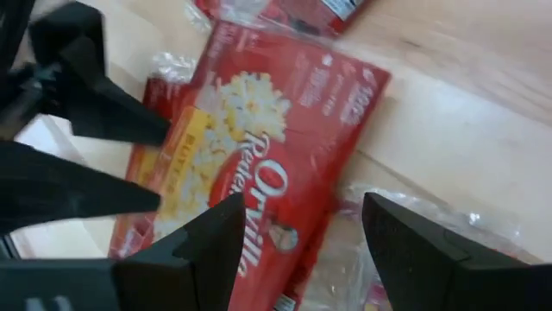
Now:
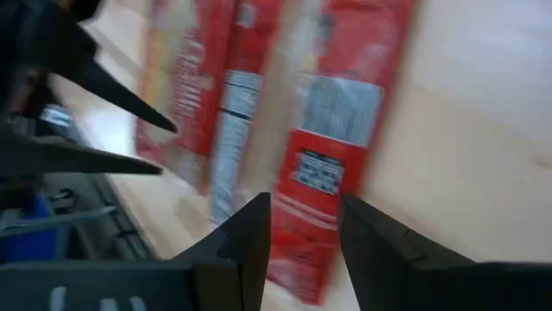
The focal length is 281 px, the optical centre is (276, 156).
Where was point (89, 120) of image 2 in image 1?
[44, 233]
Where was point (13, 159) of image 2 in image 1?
moved
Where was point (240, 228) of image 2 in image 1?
on the gripper
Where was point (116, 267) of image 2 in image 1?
on the gripper
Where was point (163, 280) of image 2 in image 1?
on the gripper
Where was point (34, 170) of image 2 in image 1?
moved
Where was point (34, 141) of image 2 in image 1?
moved
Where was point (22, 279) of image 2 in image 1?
on the gripper
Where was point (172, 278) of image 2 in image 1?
on the gripper
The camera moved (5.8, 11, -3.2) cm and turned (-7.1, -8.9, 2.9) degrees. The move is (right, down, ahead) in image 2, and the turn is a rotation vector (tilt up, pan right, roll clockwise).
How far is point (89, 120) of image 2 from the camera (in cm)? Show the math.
Same point in image 1: (44, 233)
Lens distortion: small
Corrected for the turn = (44, 233) rotated by (7.1, 8.9, -2.9) degrees = (117, 200)
Shift in y = 200 − 120 = 80 px
Pixels from centre = 200 − 156 = 44 px
Depth = (focal length × move down − pixels from centre × move ahead) / shift = (281 × 11 − 44 × (-3.2)) / 80 = (3091 − (-140.8)) / 80 = 3231.8 / 80 = 40.4 cm
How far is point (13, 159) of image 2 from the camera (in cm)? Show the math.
Same point in image 1: it moved, so can't triangulate
Depth by eye ≈ 11.5 cm
